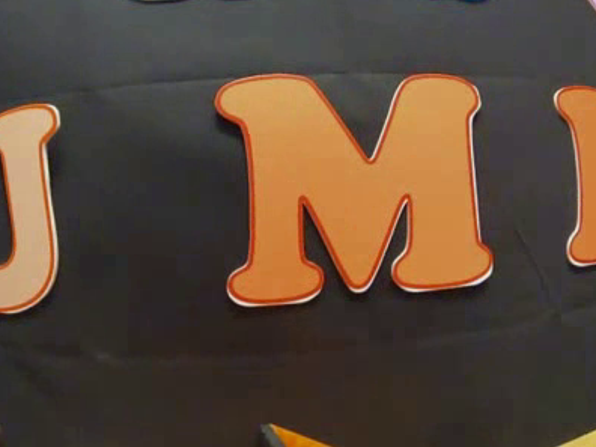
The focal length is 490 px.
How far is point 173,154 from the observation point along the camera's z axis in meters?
0.553

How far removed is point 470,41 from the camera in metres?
0.646

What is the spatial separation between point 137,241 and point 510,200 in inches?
19.83

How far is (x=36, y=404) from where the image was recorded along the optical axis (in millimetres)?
513

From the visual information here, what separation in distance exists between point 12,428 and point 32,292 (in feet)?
0.738

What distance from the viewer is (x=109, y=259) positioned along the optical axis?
0.535 metres

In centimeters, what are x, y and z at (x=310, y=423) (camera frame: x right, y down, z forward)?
(3.4, 29.1, 58.4)

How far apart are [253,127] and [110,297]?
28.9 cm

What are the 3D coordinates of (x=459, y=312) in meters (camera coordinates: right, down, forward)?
(0.229, 0.130, 0.627)

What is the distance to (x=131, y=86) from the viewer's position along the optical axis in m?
0.544

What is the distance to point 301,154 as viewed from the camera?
57.5cm

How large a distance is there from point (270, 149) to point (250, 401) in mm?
350

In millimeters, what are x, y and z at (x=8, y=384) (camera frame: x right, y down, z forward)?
(-360, 245, 508)

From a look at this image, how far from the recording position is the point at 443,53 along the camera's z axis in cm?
63.5

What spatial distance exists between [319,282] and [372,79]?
0.300m

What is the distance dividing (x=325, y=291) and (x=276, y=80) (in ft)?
0.968

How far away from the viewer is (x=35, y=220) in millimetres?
519

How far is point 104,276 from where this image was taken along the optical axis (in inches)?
21.00
